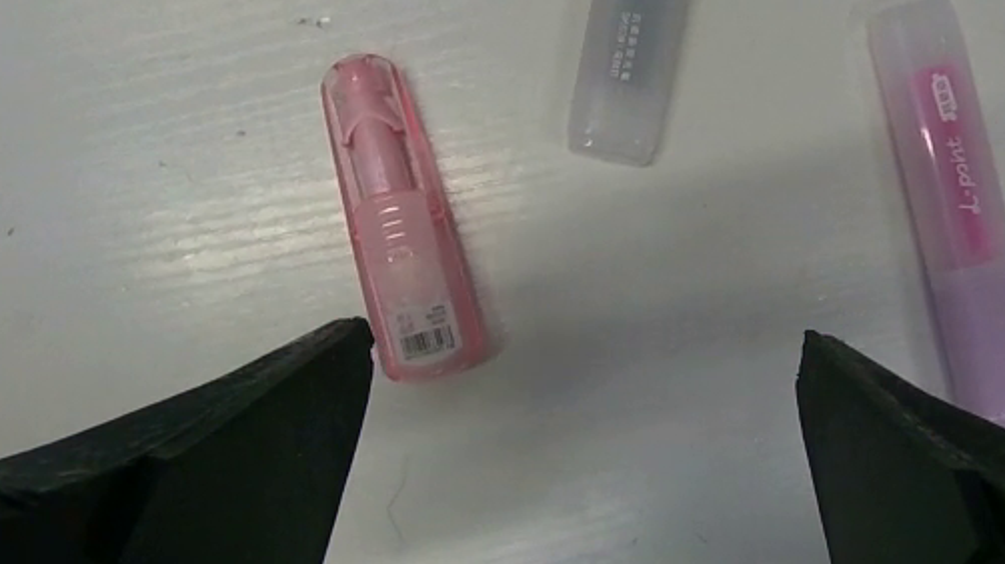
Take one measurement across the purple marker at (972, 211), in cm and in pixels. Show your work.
Physical size ≈ 2.4 cm
Edge pixels: (916, 225), (1004, 204)
Size in pixels = sqrt((1004 - 916)^2 + (225 - 204)^2) = 90 px
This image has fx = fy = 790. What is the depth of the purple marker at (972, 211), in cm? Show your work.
Distance from the camera = focal length * physical size / size in pixels = 790 * 2.4 / 90 = 21.1 cm
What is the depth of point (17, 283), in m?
0.20
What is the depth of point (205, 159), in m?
0.20
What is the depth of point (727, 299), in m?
0.22
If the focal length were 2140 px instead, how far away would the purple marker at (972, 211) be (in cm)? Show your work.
Distance from the camera = focal length * physical size / size in pixels = 2140 * 2.4 / 90 = 57.1 cm
